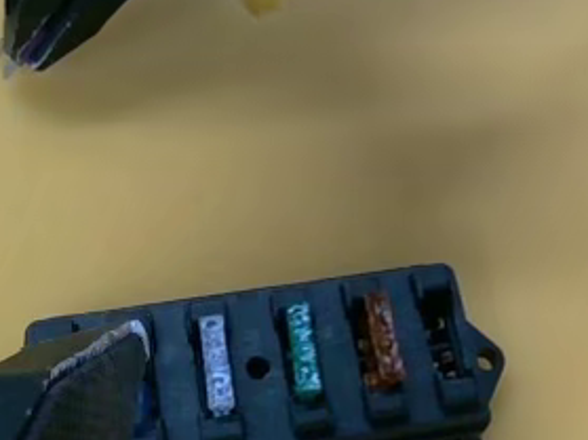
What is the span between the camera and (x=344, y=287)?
16.8 centimetres

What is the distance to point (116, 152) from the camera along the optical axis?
0.703 ft

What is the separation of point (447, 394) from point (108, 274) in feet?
0.289

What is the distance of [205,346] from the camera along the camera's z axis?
16.0cm

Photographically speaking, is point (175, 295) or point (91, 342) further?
point (175, 295)

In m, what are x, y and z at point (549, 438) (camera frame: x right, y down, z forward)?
(0.059, 0.051, 0.184)

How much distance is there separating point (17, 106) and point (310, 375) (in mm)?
113

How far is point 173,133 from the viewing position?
0.714 feet

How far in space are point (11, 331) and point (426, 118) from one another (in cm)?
11.8

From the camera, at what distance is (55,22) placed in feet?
0.686

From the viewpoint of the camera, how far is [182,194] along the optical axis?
21.0 cm

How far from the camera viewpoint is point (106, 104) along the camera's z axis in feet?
0.725

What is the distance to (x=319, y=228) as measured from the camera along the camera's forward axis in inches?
8.19

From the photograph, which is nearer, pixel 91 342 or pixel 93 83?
pixel 91 342

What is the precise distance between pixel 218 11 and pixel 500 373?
127 millimetres

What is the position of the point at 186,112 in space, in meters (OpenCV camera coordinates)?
(-0.028, -0.028, 0.221)

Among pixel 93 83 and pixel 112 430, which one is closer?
pixel 112 430

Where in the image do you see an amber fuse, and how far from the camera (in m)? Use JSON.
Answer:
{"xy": [376, 337], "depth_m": 0.159}
